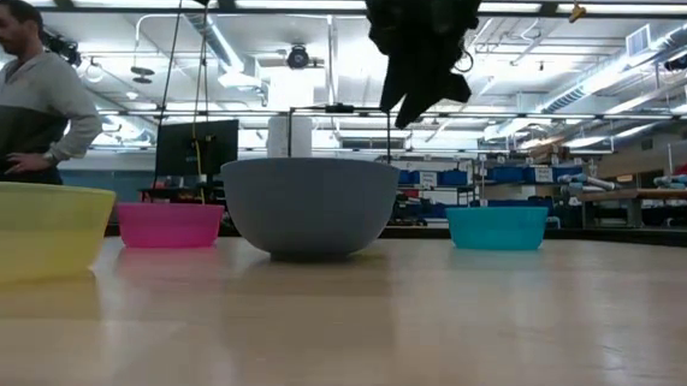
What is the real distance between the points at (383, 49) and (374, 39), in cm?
2.2
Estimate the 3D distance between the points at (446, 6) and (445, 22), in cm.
1.7
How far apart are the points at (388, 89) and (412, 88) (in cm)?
5.6
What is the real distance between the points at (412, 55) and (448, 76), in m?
0.091
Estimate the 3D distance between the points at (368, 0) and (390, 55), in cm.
6.1
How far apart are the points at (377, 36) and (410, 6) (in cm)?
12.4
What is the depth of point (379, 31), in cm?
45.9
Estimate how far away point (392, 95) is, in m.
0.408
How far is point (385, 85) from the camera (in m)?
0.415
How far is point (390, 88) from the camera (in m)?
0.411
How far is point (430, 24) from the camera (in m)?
0.371
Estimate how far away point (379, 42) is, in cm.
47.9
